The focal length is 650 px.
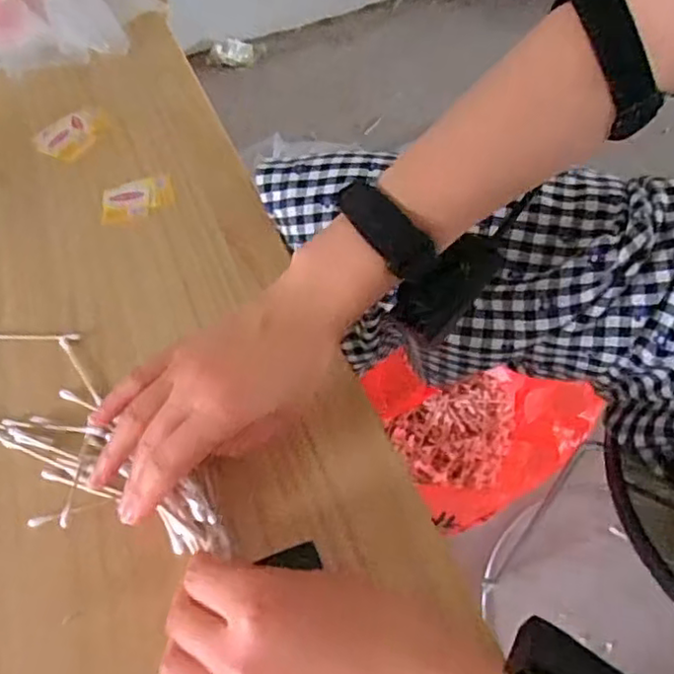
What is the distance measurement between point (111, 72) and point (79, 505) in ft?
1.55

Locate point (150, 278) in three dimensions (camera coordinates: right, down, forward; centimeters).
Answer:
(-14.3, -4.6, 49.2)

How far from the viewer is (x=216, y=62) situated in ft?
5.79

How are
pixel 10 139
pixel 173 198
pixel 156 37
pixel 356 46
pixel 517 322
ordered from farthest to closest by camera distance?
pixel 356 46 > pixel 156 37 > pixel 10 139 > pixel 173 198 > pixel 517 322

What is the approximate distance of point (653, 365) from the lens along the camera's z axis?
0.45 m

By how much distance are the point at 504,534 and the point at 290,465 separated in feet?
2.02

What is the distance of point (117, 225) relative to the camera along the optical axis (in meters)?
0.52

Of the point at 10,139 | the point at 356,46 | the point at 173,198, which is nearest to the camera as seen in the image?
the point at 173,198

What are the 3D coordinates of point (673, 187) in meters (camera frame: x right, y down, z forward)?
(0.232, -0.105, 0.455)

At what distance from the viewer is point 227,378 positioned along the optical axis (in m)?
0.34

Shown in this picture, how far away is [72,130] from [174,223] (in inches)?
7.01

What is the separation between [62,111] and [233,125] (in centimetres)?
113.8

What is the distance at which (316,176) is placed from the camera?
0.48 m

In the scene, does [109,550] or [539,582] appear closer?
[109,550]

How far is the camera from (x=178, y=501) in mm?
366

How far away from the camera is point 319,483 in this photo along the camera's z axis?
15.02 inches

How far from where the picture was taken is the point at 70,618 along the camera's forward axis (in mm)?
344

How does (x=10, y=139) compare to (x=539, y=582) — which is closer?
(x=10, y=139)

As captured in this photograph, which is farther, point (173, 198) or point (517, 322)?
point (173, 198)

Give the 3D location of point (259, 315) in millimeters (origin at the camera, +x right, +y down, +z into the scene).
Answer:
(-43, -13, 354)

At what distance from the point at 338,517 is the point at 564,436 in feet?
1.34

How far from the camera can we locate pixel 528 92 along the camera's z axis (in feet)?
1.08

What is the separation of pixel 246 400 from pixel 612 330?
0.26m
